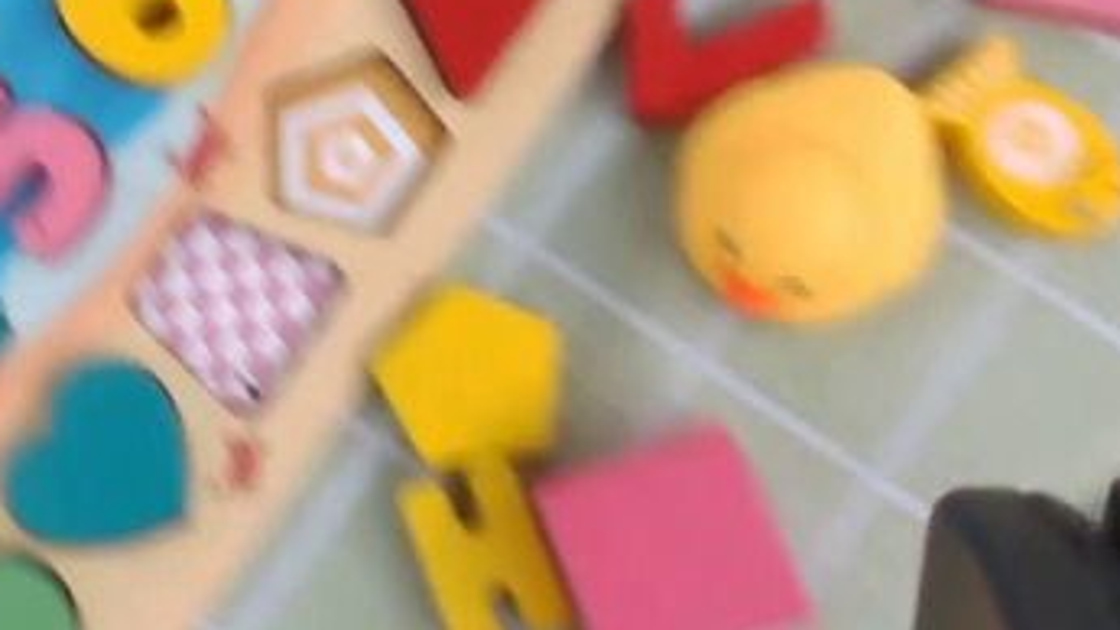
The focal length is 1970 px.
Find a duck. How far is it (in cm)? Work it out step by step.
Pixel: (806, 186)
Edge pixels: (676, 193), (946, 193)
Span in the image = 946 − 676 = 270 px
Actual span ≈ 4.9 cm
Depth = focal length × actual span ÷ span in the image = 1970 × 4.9 ÷ 270 = 35.8 cm
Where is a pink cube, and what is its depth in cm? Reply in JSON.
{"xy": [670, 553], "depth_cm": 33.7}
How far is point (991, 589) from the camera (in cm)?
10.1
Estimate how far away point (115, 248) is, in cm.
39.4
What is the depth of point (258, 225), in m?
0.394
